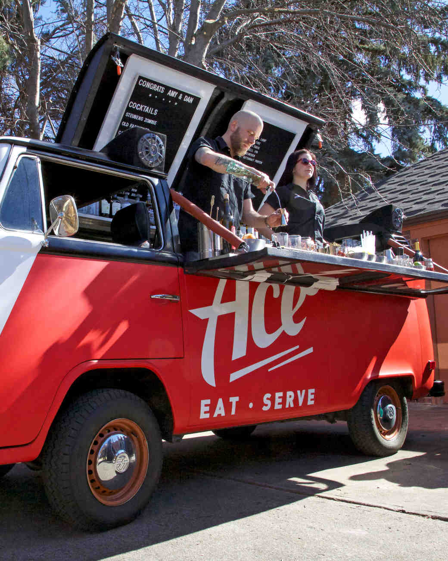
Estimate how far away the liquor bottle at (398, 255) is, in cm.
476.2
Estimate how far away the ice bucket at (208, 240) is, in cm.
379.3
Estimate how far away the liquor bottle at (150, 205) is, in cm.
416.0
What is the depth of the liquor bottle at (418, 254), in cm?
506.6
